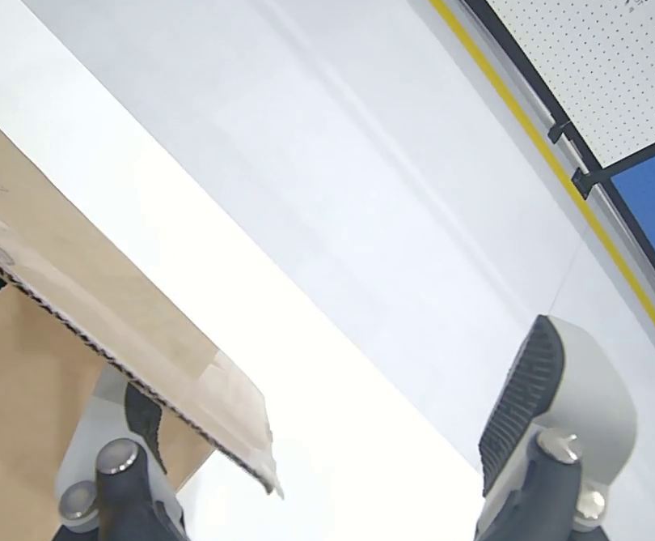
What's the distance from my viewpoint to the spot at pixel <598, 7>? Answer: 156.0 centimetres
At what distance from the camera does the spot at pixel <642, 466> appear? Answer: 167.3 centimetres
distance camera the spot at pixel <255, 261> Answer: 39.7 centimetres
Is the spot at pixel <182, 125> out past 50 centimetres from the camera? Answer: yes
